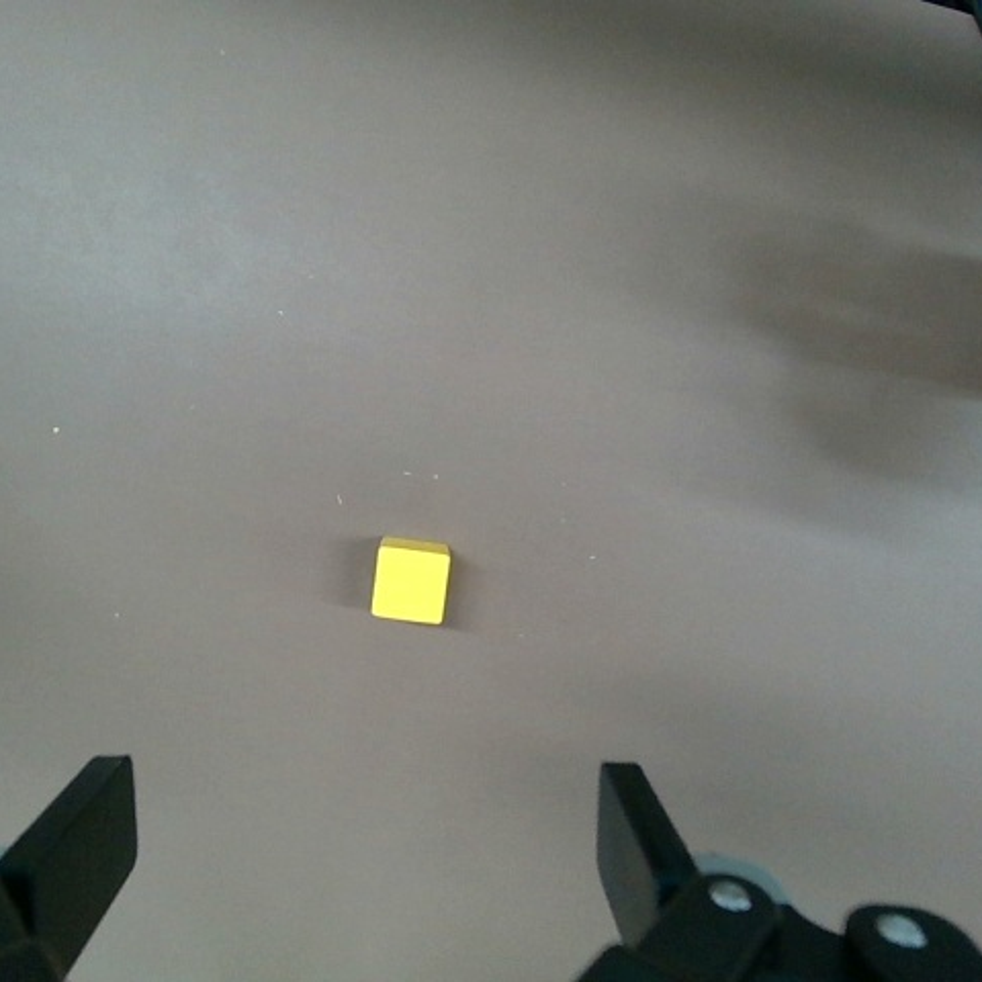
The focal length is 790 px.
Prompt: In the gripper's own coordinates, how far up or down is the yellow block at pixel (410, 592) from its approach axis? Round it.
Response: 5 cm down.

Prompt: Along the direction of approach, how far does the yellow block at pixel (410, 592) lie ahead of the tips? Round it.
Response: 37 cm.

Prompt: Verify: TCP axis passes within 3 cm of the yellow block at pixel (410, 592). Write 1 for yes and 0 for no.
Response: 0

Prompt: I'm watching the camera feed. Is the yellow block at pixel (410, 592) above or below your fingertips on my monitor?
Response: Above.

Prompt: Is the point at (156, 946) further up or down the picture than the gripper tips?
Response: Down.

